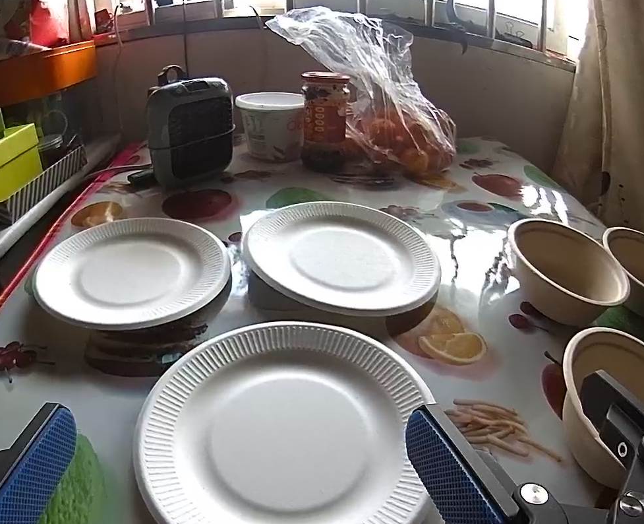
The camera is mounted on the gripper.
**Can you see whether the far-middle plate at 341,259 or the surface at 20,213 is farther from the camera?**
surface at 20,213

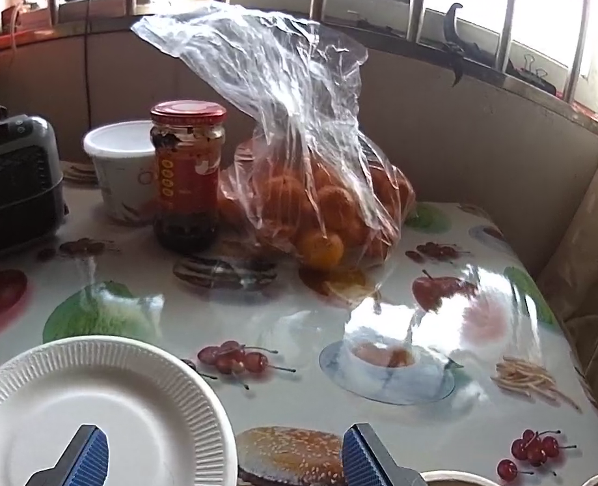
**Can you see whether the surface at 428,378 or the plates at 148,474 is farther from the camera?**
surface at 428,378

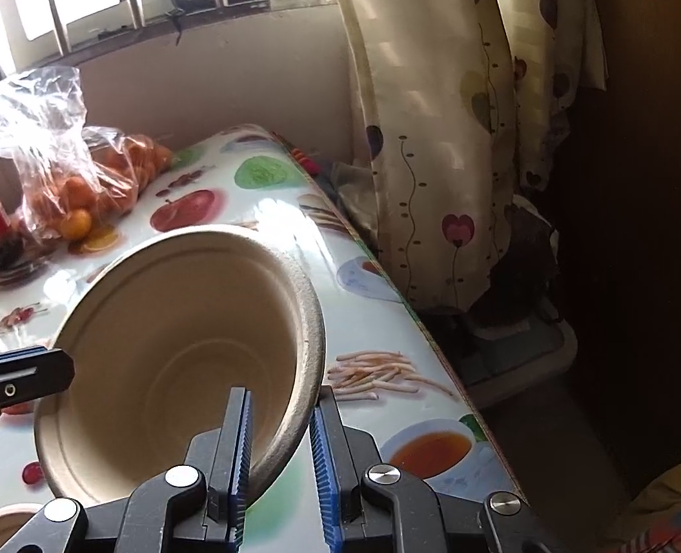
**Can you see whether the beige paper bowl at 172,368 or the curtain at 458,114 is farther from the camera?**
curtain

